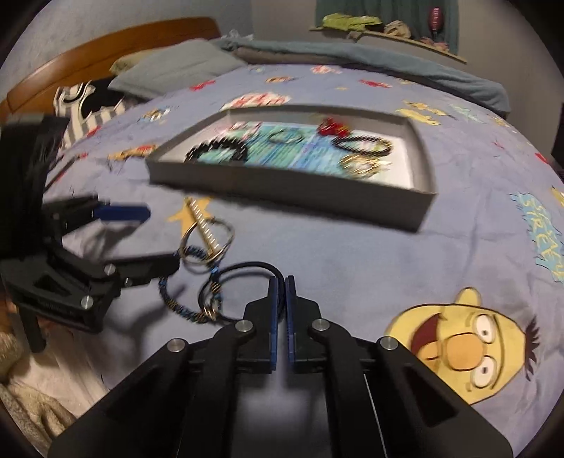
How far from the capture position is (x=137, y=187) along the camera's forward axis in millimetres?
230

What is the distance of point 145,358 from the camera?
0.114m

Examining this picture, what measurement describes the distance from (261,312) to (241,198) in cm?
11.9

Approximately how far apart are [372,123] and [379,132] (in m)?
0.017

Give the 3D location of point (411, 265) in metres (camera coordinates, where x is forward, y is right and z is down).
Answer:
(0.121, 0.086, 0.022)

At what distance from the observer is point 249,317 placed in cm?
8.9

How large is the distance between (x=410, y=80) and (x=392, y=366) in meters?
1.232

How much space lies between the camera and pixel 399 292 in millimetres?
113

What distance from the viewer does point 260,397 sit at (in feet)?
0.309

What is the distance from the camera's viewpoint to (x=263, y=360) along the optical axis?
6.6 centimetres

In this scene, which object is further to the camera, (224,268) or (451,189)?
(451,189)

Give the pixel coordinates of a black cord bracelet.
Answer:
[247,268]

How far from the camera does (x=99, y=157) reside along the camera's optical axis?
309 millimetres

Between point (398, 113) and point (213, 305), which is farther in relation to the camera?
point (398, 113)

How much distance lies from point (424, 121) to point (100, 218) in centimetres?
52.2

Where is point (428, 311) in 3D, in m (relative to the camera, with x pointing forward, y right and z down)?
(0.101, 0.090, 0.048)

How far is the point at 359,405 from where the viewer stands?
0.139 ft

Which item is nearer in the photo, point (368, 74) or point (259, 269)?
point (259, 269)
